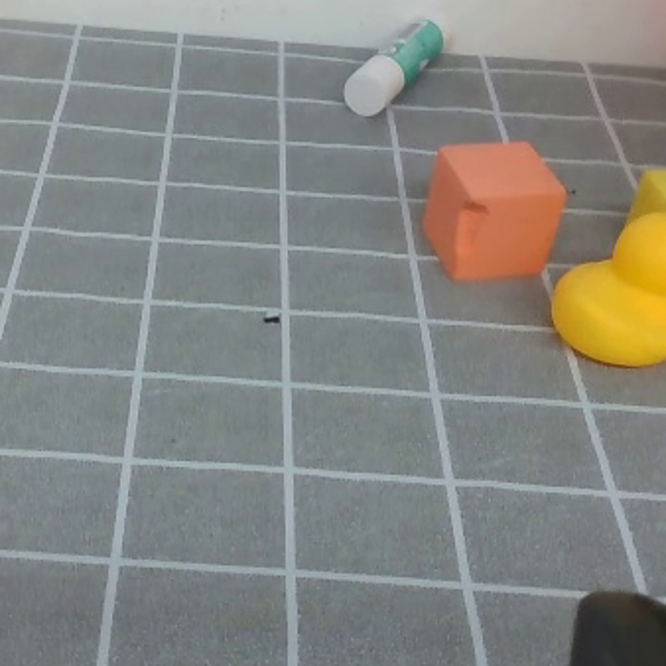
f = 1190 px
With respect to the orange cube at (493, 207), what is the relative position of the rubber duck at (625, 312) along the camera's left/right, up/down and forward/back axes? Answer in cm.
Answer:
right: 4.0 centimetres, down: 4.2 centimetres, back: 2.8 centimetres
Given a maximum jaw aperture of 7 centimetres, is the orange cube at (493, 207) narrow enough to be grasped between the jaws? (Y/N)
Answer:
Y
